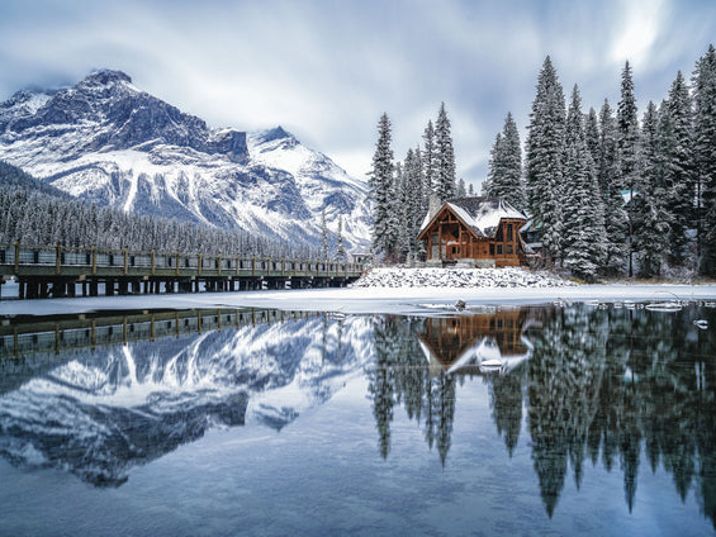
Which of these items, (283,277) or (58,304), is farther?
(283,277)

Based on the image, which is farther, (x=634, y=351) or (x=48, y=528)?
(x=634, y=351)

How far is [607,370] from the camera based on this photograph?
8.44 meters

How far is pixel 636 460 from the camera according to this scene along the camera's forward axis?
442 centimetres

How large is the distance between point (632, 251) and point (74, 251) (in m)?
48.6

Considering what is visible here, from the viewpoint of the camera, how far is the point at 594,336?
12932 mm

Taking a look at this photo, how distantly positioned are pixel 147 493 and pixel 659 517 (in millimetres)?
4052

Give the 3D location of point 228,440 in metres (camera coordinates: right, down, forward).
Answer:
(-1.44, 1.92, 5.27)

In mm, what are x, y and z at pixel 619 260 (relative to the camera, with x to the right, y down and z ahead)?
(27214, -853, 48433)

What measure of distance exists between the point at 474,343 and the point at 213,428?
7.61 metres

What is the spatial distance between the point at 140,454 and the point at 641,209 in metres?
51.6

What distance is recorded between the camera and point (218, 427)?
225 inches

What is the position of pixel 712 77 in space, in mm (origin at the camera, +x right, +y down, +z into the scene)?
(34710, -18643, 45320)

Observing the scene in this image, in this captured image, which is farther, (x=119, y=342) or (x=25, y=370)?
(x=119, y=342)

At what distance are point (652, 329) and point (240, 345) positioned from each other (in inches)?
479

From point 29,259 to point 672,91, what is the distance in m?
57.9

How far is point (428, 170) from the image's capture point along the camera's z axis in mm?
59713

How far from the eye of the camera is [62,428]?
18.3ft

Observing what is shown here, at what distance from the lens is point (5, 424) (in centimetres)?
574

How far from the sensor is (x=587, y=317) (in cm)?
1819

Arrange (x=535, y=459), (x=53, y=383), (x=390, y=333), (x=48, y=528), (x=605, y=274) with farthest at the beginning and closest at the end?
(x=605, y=274)
(x=390, y=333)
(x=53, y=383)
(x=535, y=459)
(x=48, y=528)

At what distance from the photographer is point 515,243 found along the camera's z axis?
48.2 metres

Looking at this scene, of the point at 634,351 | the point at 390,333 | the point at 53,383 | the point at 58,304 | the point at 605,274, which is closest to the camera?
the point at 53,383
